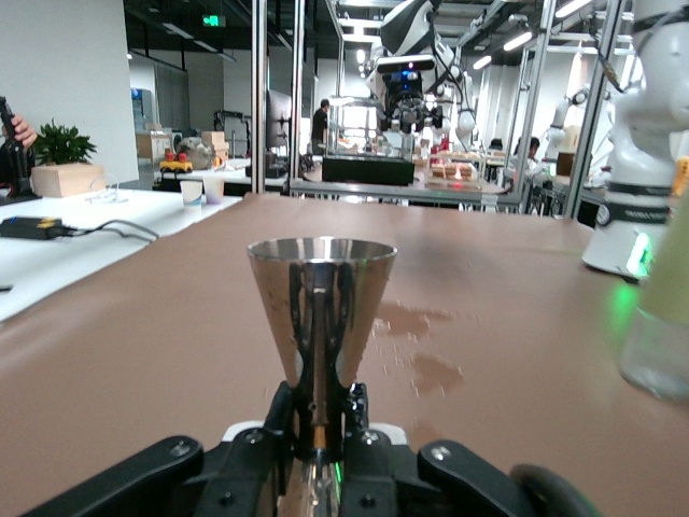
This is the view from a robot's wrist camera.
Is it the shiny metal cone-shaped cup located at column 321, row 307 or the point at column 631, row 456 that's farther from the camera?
point at column 631, row 456
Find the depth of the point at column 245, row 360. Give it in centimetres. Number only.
46.8
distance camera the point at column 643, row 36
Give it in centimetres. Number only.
75.8
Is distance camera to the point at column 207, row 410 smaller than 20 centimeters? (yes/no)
No.
